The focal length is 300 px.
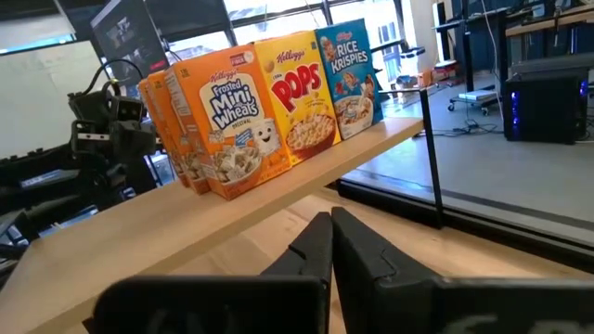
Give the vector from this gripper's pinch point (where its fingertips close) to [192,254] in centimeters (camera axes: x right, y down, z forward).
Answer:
(-8.9, 4.4, 10.3)

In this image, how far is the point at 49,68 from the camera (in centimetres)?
296.1

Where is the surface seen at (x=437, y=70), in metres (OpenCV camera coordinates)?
(2.163, -1.544, 4.809)

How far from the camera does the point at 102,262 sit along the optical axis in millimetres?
217

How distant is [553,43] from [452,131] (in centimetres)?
119.4

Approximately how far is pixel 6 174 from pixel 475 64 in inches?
188.66

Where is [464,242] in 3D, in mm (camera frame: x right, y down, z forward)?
(186, 87, 344)

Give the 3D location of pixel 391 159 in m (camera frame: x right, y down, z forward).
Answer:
(0.865, -0.077, 2.951)

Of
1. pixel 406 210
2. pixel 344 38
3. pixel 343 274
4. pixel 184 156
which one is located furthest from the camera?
pixel 406 210

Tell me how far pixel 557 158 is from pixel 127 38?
284.0cm

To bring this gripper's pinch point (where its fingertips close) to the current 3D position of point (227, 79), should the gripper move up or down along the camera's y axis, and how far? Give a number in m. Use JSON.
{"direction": "up", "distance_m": 0.094}

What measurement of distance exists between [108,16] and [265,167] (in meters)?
1.47

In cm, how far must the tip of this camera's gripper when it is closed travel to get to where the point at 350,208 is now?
38.8

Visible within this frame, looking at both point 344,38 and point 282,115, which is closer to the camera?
point 282,115

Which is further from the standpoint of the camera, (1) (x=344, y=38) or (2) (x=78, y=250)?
(1) (x=344, y=38)

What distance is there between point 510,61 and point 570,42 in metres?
0.52

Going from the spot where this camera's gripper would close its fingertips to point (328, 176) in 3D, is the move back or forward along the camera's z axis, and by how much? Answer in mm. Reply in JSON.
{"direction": "forward", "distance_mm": 163}

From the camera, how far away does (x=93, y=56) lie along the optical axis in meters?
3.13

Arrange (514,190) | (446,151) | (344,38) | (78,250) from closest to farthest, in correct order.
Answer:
(78,250), (344,38), (514,190), (446,151)

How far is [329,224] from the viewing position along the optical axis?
88mm

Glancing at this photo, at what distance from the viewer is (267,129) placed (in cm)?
28.2

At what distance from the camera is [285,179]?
282mm

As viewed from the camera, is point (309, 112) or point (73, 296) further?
point (309, 112)

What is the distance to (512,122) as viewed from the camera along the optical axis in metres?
2.73

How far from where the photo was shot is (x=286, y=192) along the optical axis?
0.25 m

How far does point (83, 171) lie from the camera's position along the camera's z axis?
1.963 feet

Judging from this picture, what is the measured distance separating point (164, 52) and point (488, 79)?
440.8 cm
